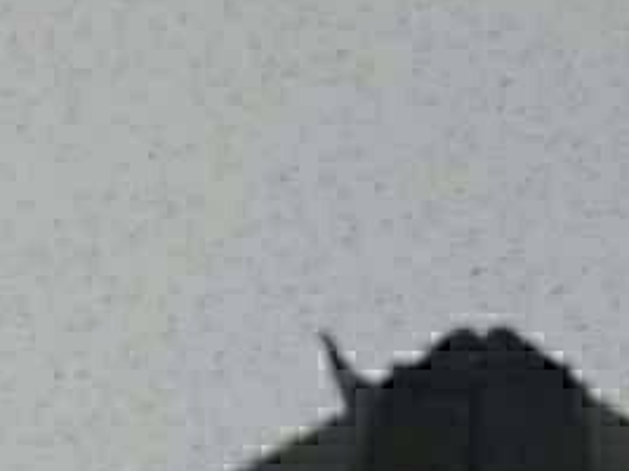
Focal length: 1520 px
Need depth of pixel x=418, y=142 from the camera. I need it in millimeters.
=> 495 mm
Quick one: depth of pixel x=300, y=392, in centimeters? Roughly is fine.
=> 46 cm
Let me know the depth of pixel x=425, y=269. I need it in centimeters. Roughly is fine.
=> 47 cm
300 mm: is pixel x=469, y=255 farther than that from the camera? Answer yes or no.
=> yes
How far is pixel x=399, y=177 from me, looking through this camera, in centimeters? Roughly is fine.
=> 49 cm
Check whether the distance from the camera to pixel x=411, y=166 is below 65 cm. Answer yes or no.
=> yes
